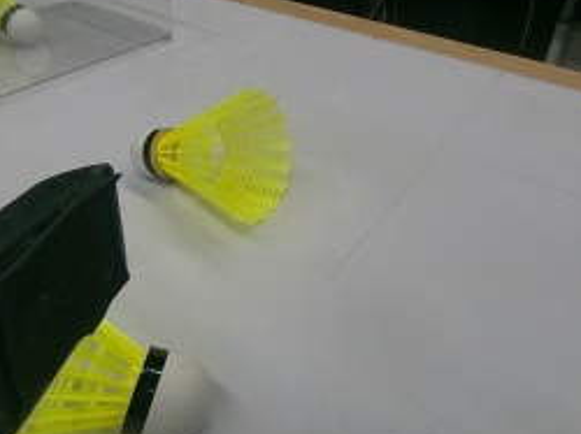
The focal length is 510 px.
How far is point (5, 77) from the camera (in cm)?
33.1
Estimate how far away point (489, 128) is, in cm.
34.0
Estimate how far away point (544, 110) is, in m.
0.368
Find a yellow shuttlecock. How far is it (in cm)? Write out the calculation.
Position in the image: (221, 154)
Endpoints: (196, 192), (247, 88)
Span in the image = √((247 − 196)² + (192 − 88)²) = 116 px
Physical span ≈ 5.7 cm
Distance = focal length × physical span / span in the image = 510 × 5.7 / 116 = 25.1 cm
